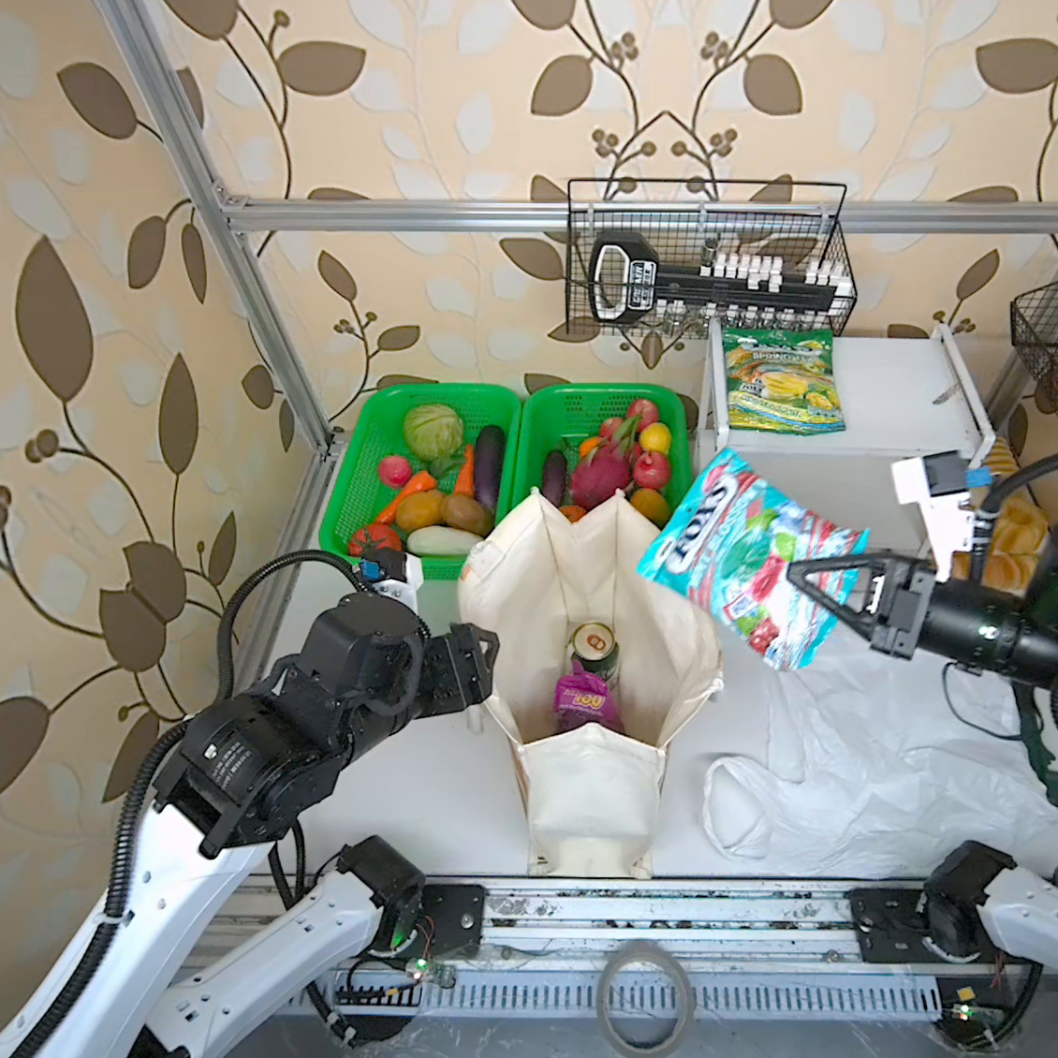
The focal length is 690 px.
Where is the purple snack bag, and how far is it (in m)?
(580, 697), 0.783 m
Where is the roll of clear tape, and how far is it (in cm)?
(666, 957), 74.6 cm
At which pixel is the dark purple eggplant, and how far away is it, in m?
(490, 444), 1.148 m
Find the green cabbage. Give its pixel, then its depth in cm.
(434, 431), 113.0 cm
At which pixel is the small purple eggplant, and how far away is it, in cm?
(554, 470), 113.4 cm
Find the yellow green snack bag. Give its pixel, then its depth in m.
(786, 381), 0.779 m
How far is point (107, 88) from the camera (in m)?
0.77
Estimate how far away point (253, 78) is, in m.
0.82
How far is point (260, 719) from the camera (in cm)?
43.2
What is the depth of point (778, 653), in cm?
53.4
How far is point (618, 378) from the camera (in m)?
1.15
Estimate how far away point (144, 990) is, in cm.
39.8
